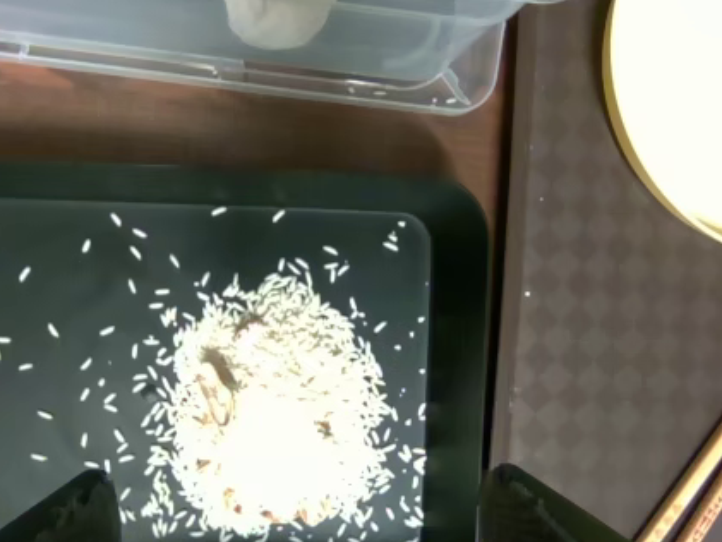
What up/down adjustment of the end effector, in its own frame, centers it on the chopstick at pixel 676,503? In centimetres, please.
The up/down offset of the chopstick at pixel 676,503 from the tool axis, in the gripper frame, is 12.8 centimetres down.
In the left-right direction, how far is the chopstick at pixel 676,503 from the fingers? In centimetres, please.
18.1 centimetres to the right to line up with the chopstick at pixel 676,503.
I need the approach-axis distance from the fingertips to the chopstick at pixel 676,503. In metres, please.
Approx. 0.121 metres.
